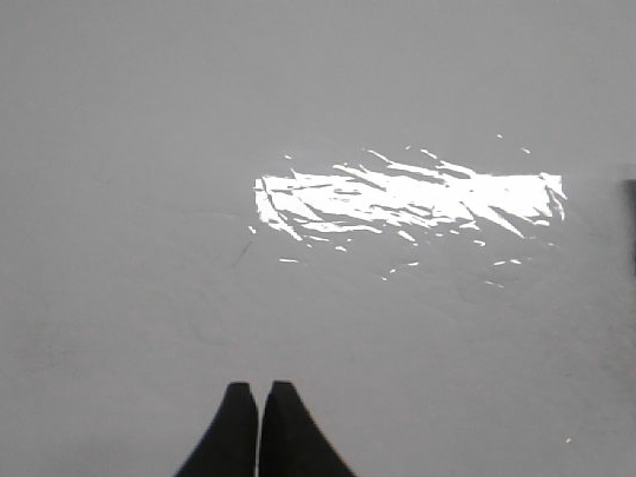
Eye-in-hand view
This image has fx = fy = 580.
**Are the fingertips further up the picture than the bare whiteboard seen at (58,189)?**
No.

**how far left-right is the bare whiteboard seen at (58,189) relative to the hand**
Probably 9.8 cm to the left.

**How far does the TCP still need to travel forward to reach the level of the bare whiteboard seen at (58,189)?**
It's 19.0 cm.

